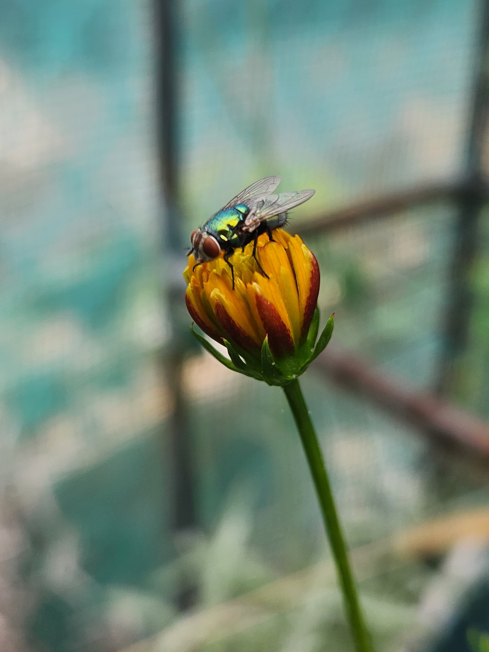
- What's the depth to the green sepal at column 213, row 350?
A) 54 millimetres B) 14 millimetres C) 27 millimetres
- A
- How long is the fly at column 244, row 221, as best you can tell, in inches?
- 0.4 inches.
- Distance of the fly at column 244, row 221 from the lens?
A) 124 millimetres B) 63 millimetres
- B
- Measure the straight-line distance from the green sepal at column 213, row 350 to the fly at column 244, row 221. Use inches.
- 0.5 inches.
